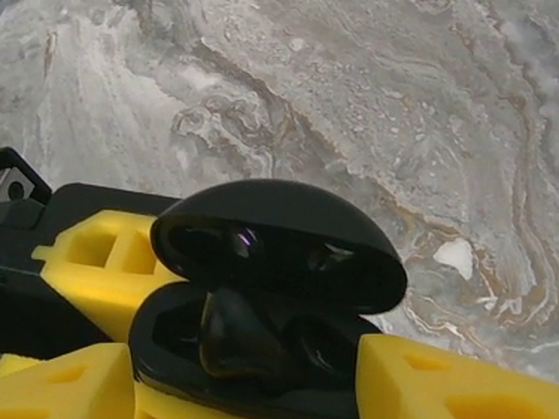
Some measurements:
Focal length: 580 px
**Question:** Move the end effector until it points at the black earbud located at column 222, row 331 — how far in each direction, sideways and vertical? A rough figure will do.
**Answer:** Left by 4 millimetres, then up by 0 millimetres.

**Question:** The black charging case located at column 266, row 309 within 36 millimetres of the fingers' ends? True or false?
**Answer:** True.

